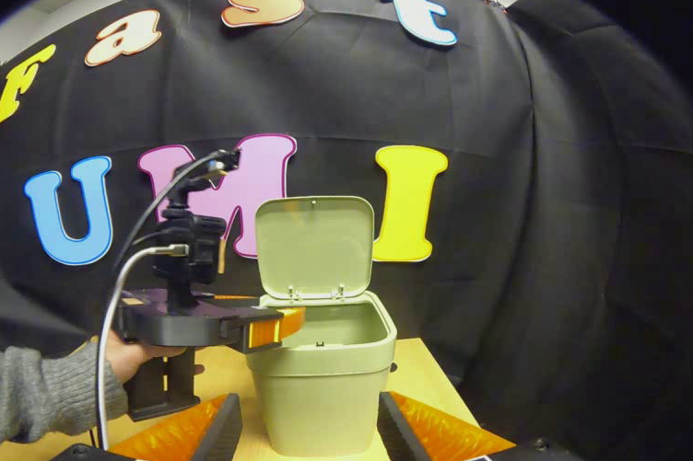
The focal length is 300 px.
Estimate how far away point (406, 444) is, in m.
0.095
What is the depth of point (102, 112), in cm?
46.4
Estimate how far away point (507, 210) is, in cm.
59.6
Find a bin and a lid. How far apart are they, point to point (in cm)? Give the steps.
Bin: at (320, 377), depth ≈ 34.1 cm
Lid: at (316, 230), depth ≈ 46.5 cm
Offset in the image plane ≈ 22.2 cm
Depth offset = 46.5 − 34.1 = 12.4 cm
Distance = √(offset in the image plane² + depth offset²) = √(22.2² + 12.4²) = 25.4 cm
